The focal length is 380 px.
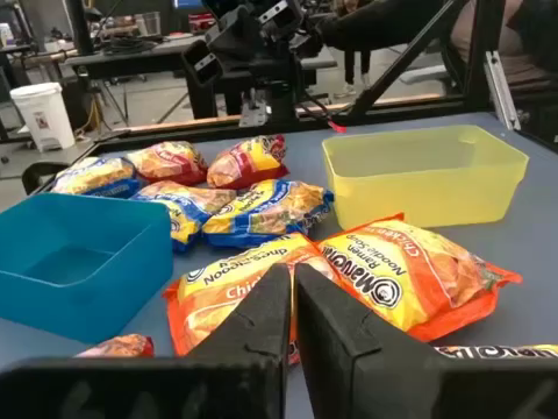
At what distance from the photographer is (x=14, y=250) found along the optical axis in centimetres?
37.3

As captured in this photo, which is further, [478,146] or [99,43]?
[99,43]

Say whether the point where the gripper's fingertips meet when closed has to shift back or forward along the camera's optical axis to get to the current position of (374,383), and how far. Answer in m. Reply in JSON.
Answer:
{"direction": "back", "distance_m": 0.059}

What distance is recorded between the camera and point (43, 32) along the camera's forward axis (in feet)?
13.986

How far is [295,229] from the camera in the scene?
36.8 cm

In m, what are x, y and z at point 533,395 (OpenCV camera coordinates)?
(0.024, 0.018, 0.037)

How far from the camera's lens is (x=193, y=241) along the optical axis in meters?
0.396

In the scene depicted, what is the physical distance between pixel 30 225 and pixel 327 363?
42.2 cm

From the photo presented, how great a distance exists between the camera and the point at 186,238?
37.9 centimetres

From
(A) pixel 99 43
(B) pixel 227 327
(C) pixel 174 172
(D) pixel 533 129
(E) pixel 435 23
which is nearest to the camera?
(B) pixel 227 327

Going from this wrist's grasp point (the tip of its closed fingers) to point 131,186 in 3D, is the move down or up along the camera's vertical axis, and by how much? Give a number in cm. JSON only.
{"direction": "up", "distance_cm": 5.1}

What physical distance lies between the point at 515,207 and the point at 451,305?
21.5cm

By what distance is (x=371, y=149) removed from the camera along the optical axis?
48.2 centimetres

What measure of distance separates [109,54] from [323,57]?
625 mm

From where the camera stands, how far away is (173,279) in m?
0.353

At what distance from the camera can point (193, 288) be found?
281 millimetres

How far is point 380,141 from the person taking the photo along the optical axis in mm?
479

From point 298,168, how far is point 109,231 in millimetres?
283

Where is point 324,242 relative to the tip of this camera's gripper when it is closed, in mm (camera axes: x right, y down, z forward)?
(36, 9, 224)

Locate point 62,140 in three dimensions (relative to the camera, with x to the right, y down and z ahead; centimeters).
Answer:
(-220.0, -70.1, 368.0)

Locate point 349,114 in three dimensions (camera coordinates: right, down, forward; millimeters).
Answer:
(130, -177, 714)

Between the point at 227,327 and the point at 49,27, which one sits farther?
the point at 49,27

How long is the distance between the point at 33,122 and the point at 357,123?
393.2cm

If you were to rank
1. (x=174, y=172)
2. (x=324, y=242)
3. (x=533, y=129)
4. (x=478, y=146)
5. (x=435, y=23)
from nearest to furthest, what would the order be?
1. (x=324, y=242)
2. (x=478, y=146)
3. (x=174, y=172)
4. (x=435, y=23)
5. (x=533, y=129)

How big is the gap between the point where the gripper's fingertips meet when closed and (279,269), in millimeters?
12

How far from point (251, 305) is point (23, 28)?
16.807 feet

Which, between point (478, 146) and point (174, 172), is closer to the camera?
point (478, 146)
